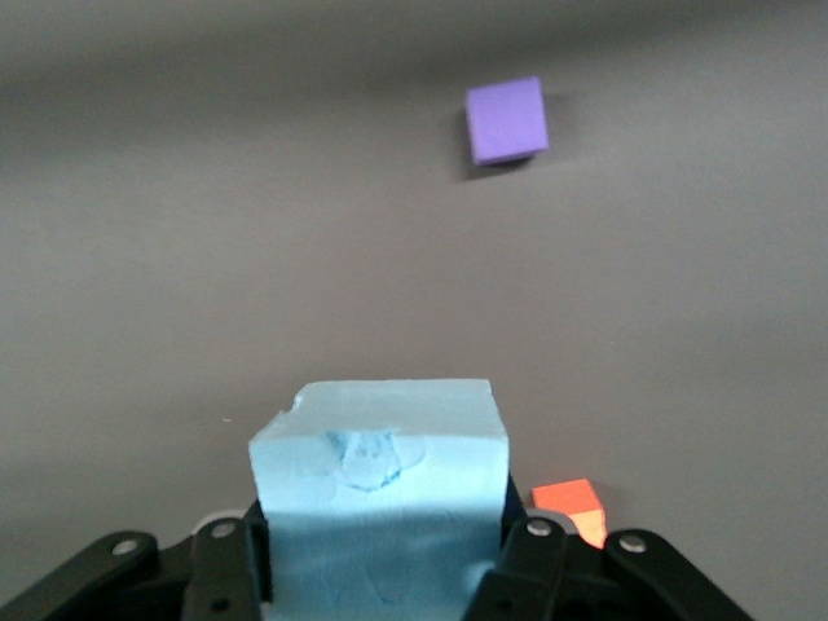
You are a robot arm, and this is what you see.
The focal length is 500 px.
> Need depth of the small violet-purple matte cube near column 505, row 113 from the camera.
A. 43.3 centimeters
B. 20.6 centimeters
A
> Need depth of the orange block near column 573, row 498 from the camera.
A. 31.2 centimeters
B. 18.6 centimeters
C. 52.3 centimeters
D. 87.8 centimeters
C
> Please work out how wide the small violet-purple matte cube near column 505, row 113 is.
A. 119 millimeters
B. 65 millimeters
B
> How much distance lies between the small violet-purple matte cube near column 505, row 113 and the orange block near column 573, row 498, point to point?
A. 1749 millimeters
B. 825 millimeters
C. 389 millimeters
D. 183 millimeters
C
